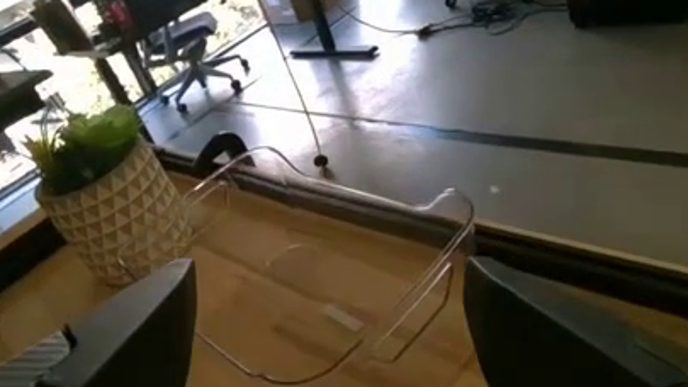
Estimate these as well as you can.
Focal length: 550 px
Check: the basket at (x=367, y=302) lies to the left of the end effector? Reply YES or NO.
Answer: NO.
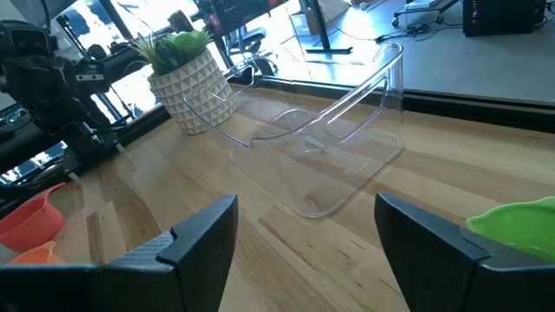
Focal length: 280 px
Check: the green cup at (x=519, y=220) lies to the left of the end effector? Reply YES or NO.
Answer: NO.
